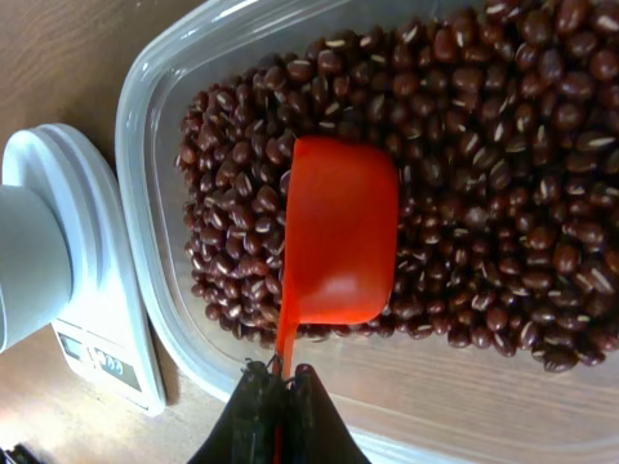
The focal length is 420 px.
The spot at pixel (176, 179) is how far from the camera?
Approximately 15.2 cm.
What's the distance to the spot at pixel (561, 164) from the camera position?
About 9.8 cm.
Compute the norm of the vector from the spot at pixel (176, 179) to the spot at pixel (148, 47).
About 4.7 cm apart.
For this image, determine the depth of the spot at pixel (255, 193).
About 13.5 cm from the camera.
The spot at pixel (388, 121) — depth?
The depth is 11.1 cm.
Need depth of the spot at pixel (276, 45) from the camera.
That's 11.3 cm.
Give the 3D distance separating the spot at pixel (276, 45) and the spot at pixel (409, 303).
About 8.0 cm.
